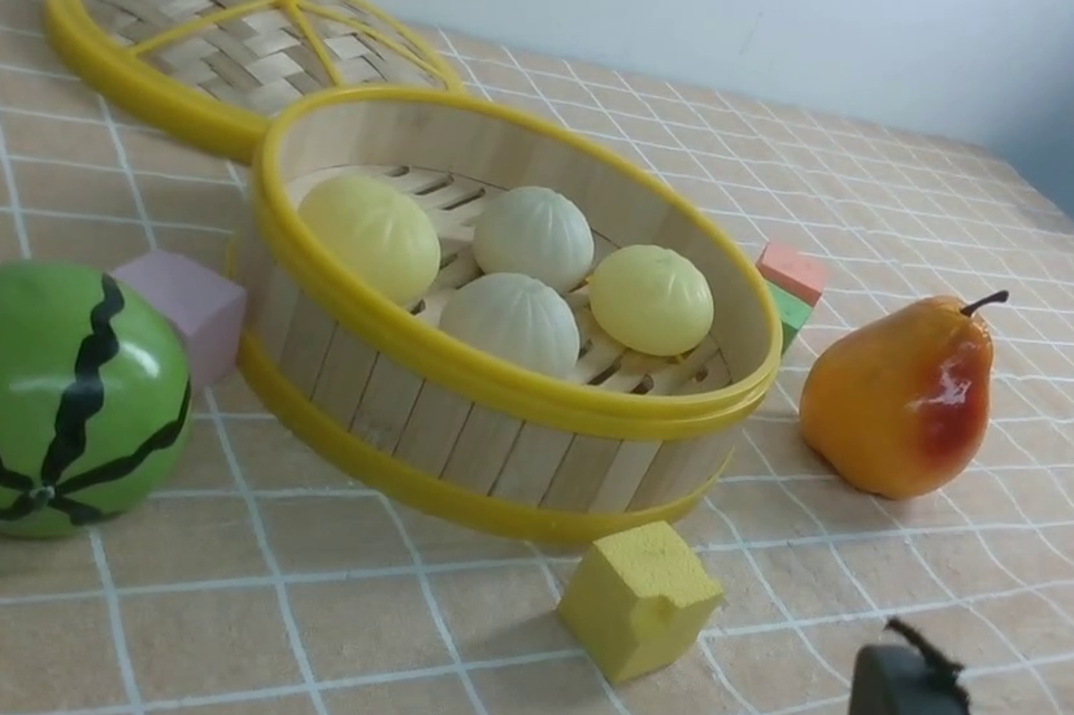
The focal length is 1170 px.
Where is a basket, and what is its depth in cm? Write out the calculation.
Position in the image: (534, 457)
Endpoints: (253, 213), (738, 430)
Apparent size = √((738 - 253)² + (430 - 213)²) = 531 px
True size ≈ 19.1 cm
Depth = focal length × true size / apparent size = 1170 × 19.1 / 531 = 42.1 cm
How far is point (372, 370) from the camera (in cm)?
39.0
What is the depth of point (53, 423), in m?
0.296
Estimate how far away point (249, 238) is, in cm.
41.9
